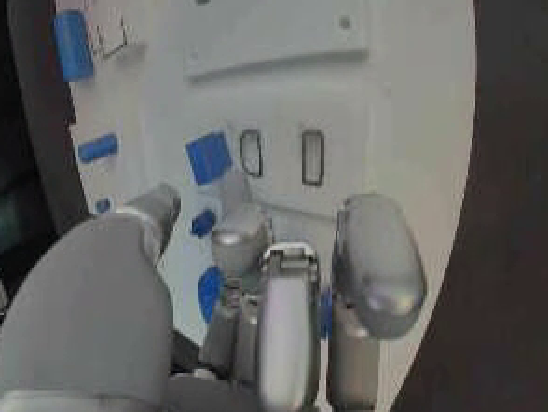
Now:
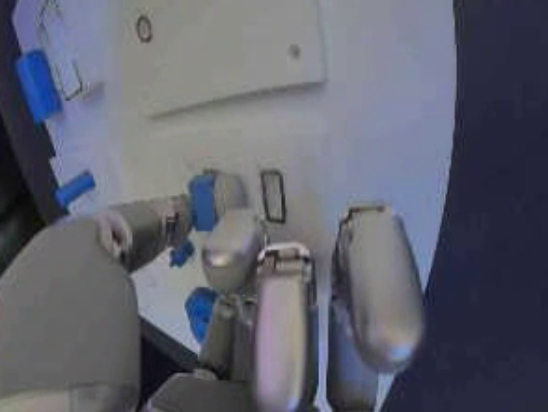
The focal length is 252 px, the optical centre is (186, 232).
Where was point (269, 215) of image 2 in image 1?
[305, 178]
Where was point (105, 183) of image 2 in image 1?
[130, 147]
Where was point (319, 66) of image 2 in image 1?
[365, 36]
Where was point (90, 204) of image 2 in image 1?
[109, 167]
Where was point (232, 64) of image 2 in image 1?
[286, 28]
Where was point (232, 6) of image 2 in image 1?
out of view
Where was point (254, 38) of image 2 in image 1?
[309, 7]
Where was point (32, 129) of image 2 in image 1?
[54, 96]
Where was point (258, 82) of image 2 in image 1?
[309, 46]
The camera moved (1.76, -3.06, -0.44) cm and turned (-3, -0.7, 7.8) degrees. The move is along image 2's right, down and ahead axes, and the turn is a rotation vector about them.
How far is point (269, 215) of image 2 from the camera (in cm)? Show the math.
In image 1: (305, 178)
Lens distortion: too large to triangulate
Depth by eye ≈ 12.4 cm
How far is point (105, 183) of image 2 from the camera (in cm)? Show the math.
In image 1: (130, 147)
Lens distortion: too large to triangulate
Depth by eye ≈ 23.6 cm
